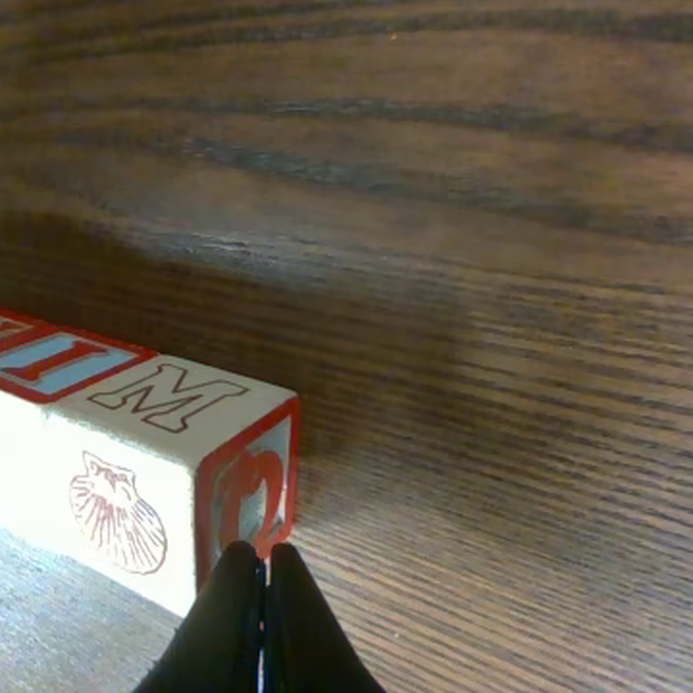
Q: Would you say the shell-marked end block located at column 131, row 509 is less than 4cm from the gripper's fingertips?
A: yes
